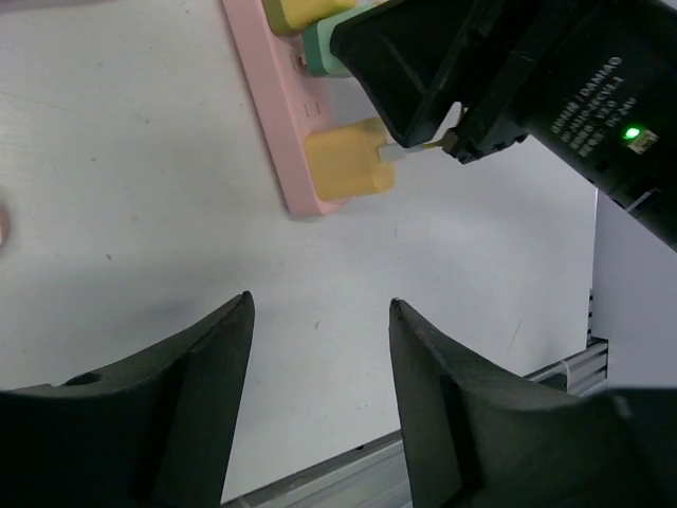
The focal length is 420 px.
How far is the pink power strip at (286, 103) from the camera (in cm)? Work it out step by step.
True size ≈ 4.7 cm
Edge pixels: (258, 112), (328, 90)
Size in pixels = sqrt((328 - 258)^2 + (112 - 90)^2) = 73 px
Distance = focal length * true size / size in pixels = 420 * 4.7 / 73 = 27.0 cm
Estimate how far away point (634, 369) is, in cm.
69.1
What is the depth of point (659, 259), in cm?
65.1
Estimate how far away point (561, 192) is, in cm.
56.4
